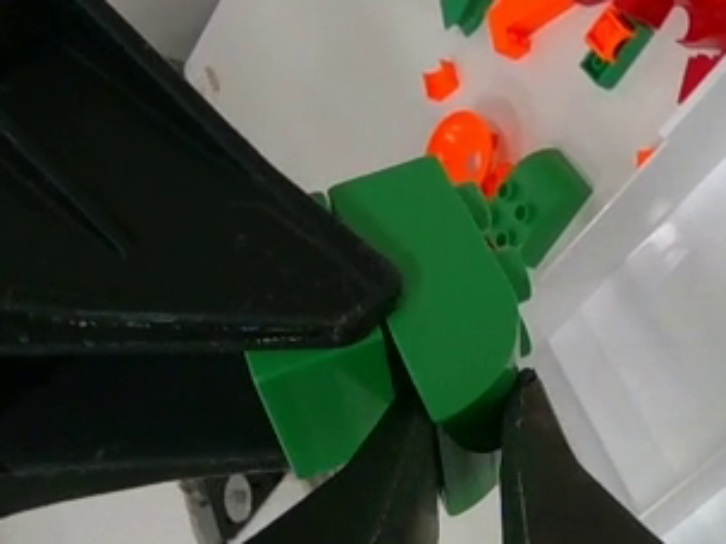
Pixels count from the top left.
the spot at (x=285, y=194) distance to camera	14.1 cm
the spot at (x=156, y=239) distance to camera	13.9 cm
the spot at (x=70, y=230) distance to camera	14.0 cm
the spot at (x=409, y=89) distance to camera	52.2 cm
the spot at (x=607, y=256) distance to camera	38.1 cm
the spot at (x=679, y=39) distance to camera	37.5 cm
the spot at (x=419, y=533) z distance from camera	8.7 cm
